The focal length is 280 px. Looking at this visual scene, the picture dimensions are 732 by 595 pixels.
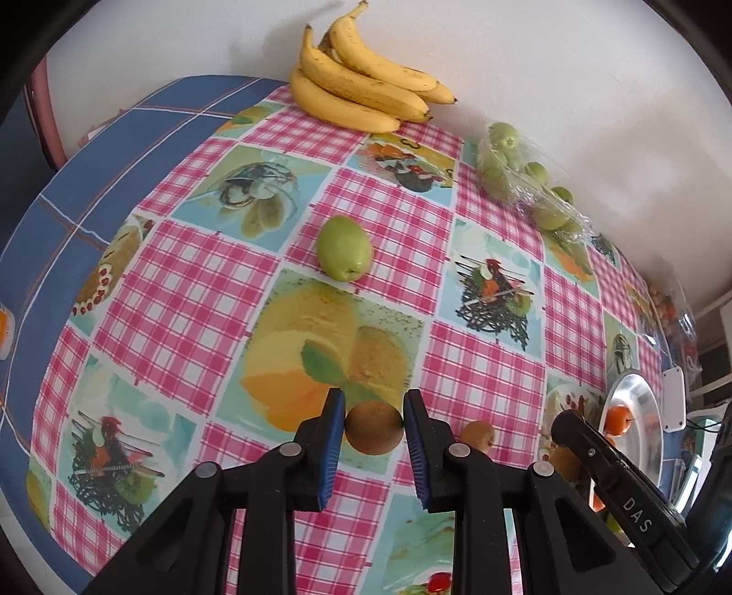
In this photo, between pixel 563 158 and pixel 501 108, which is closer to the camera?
pixel 501 108

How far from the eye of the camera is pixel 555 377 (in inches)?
8.87

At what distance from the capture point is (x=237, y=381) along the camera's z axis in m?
0.163

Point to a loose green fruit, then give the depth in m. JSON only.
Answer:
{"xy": [345, 247], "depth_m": 0.180}

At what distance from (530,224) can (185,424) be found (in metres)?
0.413

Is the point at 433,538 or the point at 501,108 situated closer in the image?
the point at 433,538

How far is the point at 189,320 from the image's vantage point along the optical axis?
0.550ft

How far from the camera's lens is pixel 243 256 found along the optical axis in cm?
19.5

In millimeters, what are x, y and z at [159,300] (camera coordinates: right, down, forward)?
(-157, -17, 166)

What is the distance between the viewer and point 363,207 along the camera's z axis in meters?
0.241

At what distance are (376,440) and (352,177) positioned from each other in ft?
0.786

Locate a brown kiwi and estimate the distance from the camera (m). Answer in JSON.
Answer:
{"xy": [373, 428], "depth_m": 0.108}

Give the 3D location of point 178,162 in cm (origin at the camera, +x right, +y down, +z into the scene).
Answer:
(-20.8, -17.3, 21.5)

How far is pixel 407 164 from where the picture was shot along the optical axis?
0.282 metres

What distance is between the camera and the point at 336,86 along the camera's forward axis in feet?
0.823

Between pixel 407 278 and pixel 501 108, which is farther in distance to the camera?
pixel 501 108

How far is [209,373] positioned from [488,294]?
234 mm

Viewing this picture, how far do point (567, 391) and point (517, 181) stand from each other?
228 millimetres

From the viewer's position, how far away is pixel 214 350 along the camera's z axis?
166 millimetres
